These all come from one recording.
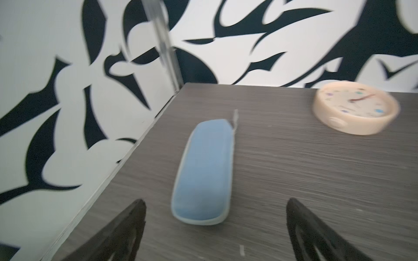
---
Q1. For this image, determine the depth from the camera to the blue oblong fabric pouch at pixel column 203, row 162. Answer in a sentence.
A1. The depth is 223mm.

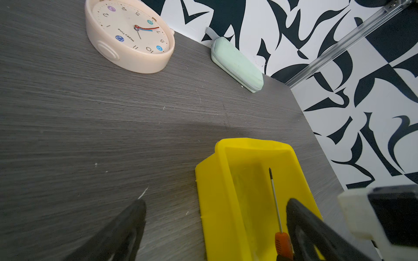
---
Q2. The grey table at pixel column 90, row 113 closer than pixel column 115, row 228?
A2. No.

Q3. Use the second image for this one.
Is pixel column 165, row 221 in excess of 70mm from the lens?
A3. Yes.

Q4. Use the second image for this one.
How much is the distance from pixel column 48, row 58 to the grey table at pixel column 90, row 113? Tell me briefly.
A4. About 79mm.

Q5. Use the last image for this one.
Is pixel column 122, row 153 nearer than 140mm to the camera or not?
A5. No.

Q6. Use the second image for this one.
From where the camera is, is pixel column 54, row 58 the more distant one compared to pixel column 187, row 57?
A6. No.

